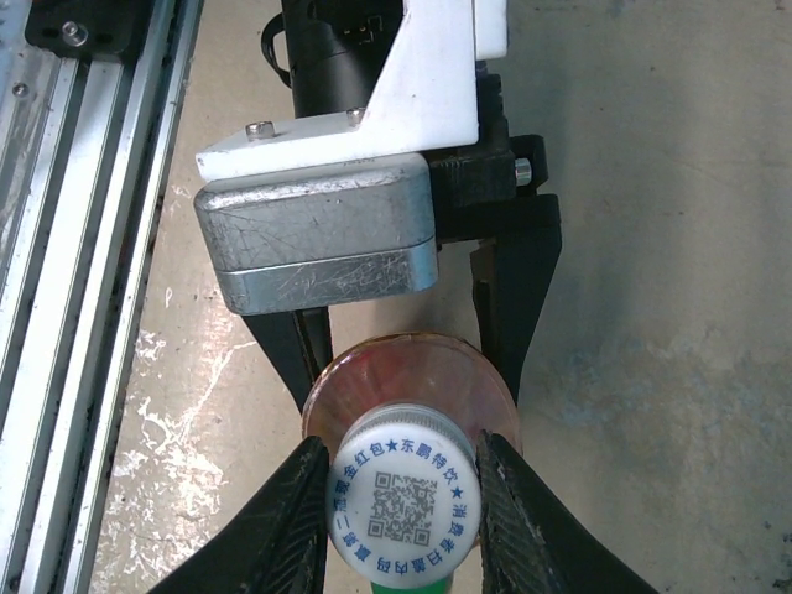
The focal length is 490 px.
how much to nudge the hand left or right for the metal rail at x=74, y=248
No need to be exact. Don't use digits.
left: twenty centimetres
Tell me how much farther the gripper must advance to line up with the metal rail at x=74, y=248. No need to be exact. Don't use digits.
twenty centimetres
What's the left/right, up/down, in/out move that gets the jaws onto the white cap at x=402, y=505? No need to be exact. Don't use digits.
left: zero centimetres / down: zero centimetres / back: one centimetre
